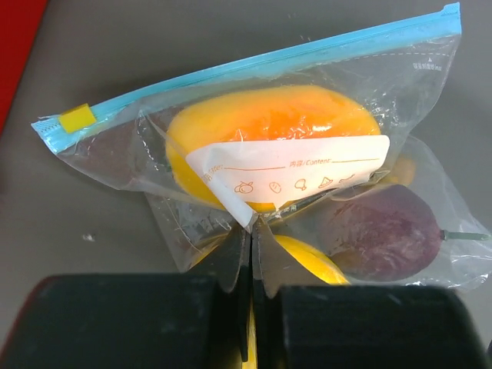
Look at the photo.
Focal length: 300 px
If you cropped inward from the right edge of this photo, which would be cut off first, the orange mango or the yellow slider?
the orange mango
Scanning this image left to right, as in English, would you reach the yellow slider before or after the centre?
before
